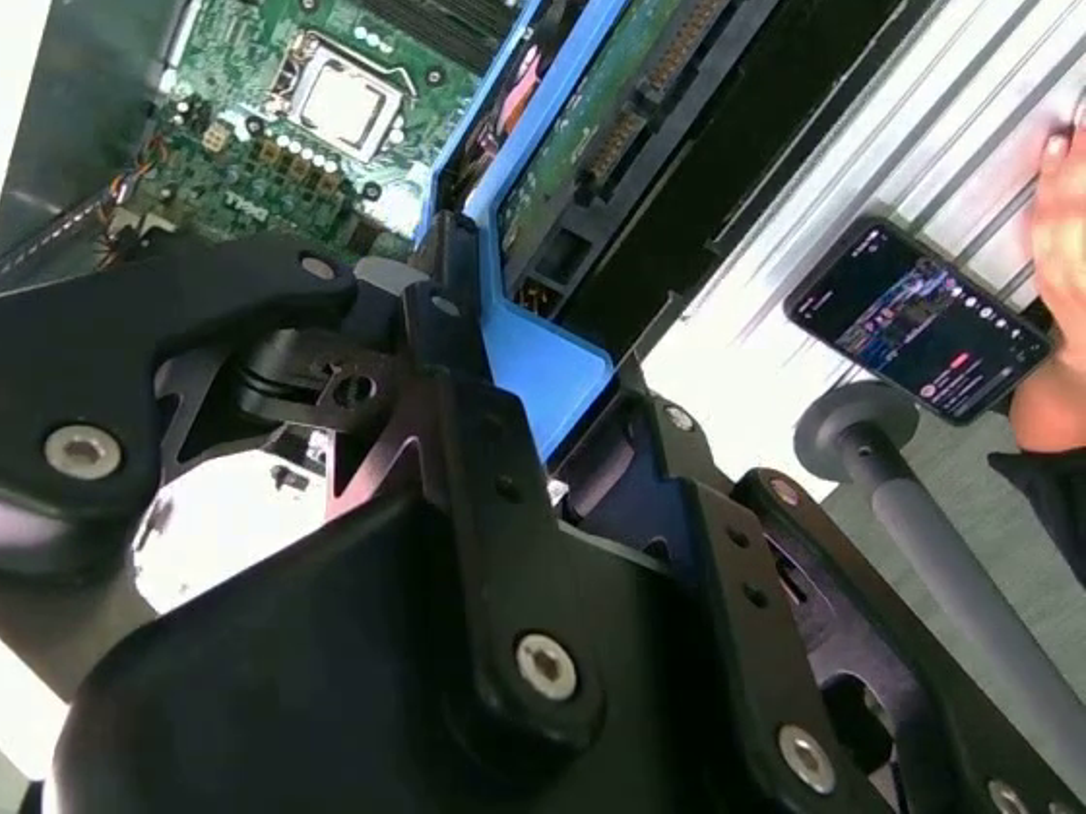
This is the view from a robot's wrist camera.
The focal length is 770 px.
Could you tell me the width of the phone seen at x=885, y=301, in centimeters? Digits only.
8.0
